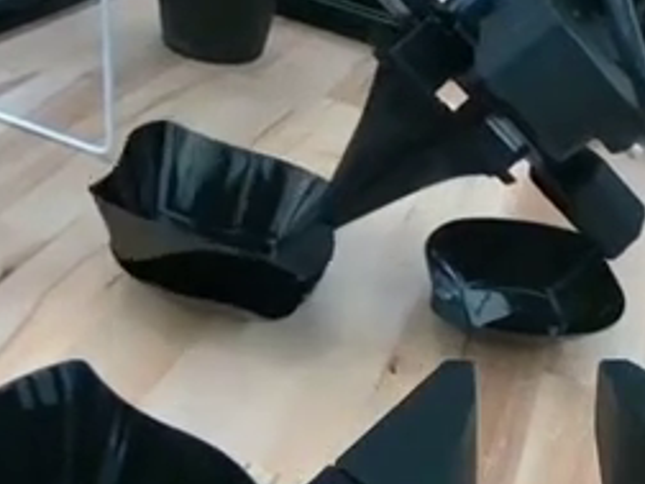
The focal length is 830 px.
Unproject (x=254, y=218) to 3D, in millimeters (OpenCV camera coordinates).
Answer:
(-26, -9, 357)

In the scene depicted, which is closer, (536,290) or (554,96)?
(554,96)

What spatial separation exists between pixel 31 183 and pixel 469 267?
0.198 meters

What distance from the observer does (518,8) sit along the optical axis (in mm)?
274

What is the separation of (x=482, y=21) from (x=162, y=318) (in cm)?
16.4

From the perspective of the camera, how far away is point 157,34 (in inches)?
21.64

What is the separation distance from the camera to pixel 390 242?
39.7cm

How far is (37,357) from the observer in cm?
30.8

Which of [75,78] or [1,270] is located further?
[75,78]

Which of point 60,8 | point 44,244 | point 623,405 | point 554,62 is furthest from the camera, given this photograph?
point 60,8

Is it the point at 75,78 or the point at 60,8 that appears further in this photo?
the point at 60,8

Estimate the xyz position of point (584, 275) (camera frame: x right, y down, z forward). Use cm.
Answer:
(11.8, 1.5, 36.1)

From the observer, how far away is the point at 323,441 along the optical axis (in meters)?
0.289

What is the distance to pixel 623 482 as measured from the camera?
8.8 centimetres

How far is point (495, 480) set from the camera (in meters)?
0.283

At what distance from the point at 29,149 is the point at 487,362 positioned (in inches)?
9.36

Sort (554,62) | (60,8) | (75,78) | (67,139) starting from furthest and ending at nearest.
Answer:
(60,8)
(75,78)
(67,139)
(554,62)

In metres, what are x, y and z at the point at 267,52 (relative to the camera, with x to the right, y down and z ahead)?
(-0.033, -0.123, 0.557)

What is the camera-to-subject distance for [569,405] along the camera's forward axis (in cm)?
31.8

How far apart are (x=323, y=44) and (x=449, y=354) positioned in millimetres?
314

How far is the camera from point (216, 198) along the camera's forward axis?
356 mm

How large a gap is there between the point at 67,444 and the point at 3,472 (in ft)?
0.054

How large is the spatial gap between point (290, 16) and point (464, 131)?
340 mm
